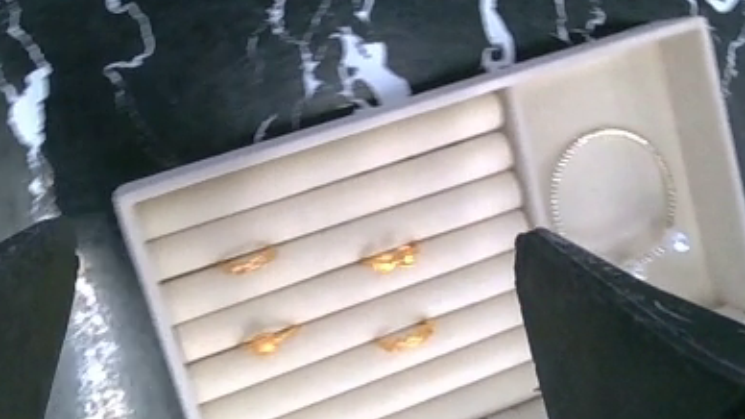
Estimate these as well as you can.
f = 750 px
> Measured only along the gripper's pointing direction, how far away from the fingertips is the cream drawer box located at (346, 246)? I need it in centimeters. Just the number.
6.8
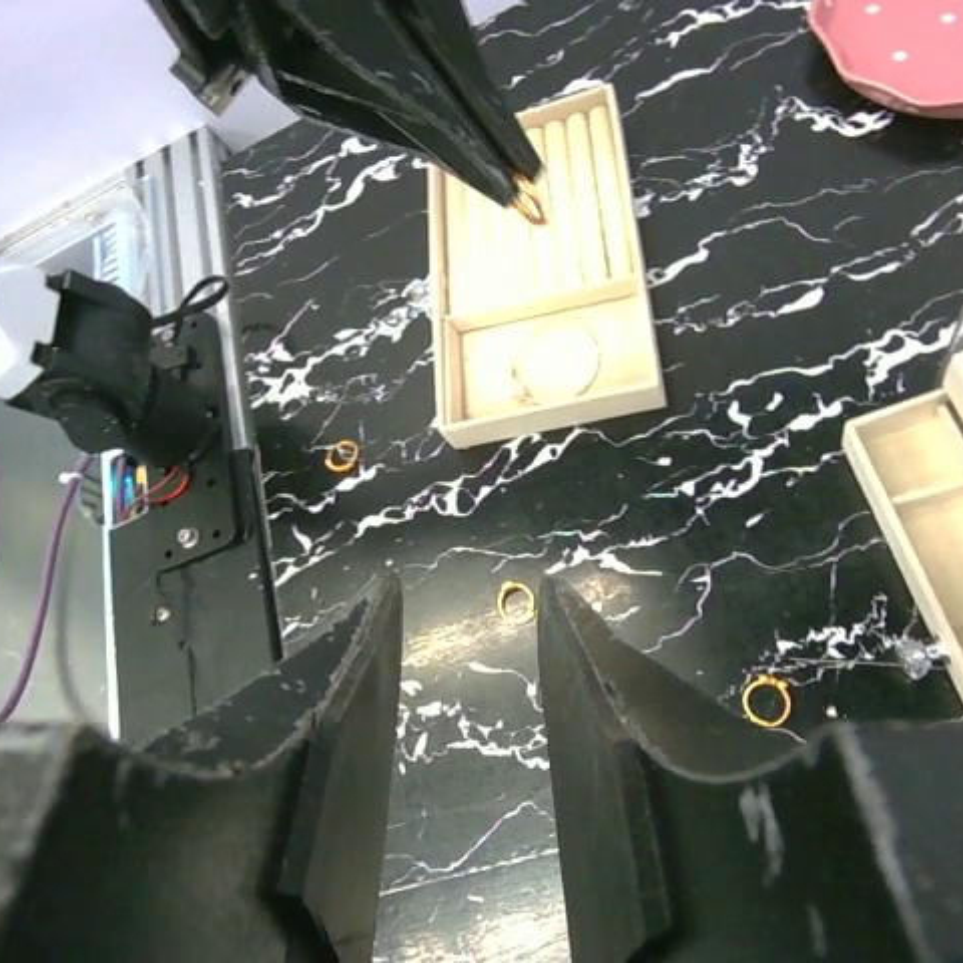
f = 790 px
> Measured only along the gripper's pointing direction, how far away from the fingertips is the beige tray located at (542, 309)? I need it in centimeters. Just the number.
32.5
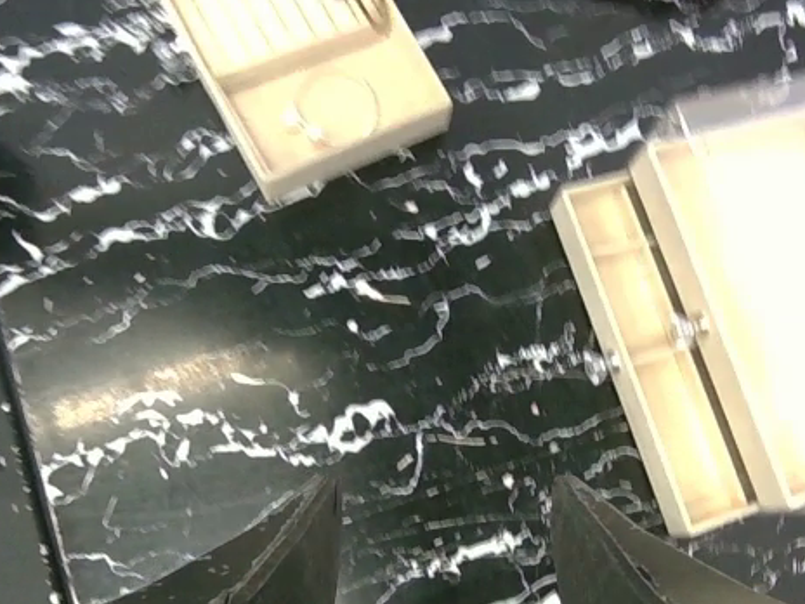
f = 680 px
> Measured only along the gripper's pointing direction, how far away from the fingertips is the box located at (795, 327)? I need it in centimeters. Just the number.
21.9
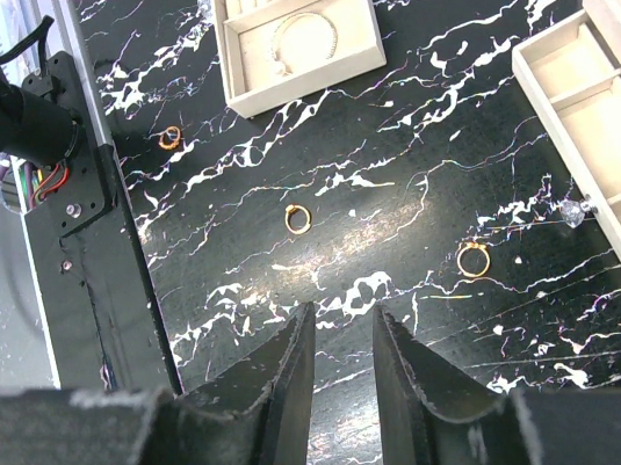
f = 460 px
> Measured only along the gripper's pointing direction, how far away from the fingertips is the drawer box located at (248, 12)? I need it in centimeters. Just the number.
32.9
